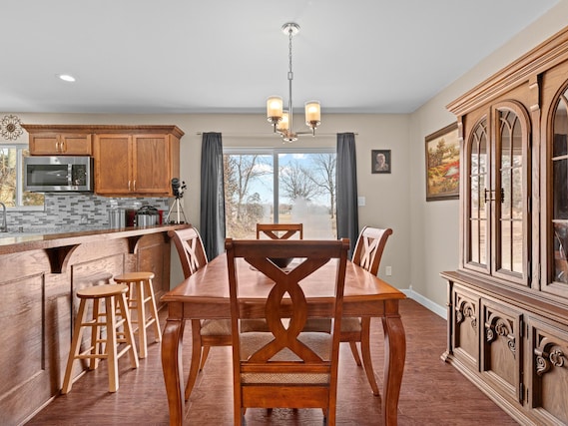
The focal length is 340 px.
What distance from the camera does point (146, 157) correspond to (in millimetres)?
4080

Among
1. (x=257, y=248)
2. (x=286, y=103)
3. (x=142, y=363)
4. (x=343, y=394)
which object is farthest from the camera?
(x=286, y=103)

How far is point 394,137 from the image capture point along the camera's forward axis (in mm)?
4469

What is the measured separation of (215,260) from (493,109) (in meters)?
2.10

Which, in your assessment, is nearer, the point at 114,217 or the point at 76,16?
the point at 76,16

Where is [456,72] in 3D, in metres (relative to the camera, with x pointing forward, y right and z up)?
(3.20, 1.63, 1.33)

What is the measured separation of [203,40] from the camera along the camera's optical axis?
102 inches

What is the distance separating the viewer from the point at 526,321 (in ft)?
5.79

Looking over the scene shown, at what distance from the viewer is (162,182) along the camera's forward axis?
4078 mm

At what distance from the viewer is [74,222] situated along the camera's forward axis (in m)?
4.43

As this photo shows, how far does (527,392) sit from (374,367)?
37.6 inches

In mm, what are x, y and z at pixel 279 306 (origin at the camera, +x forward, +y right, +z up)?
(1327, -19, -365)

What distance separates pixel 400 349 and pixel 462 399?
3.15 ft

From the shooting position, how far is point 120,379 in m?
2.34

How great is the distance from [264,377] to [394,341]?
0.58m

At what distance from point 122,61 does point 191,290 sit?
2.39 m

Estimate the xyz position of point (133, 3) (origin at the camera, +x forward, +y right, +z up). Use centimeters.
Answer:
(214, -94, 131)

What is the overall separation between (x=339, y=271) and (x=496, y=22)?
2263 mm

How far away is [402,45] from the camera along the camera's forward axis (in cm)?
267

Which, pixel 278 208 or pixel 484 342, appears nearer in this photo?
pixel 484 342

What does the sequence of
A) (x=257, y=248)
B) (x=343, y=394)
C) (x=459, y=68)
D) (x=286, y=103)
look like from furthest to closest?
(x=286, y=103) > (x=459, y=68) > (x=343, y=394) > (x=257, y=248)

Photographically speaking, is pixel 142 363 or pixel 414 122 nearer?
pixel 142 363

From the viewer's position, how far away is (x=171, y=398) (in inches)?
59.6
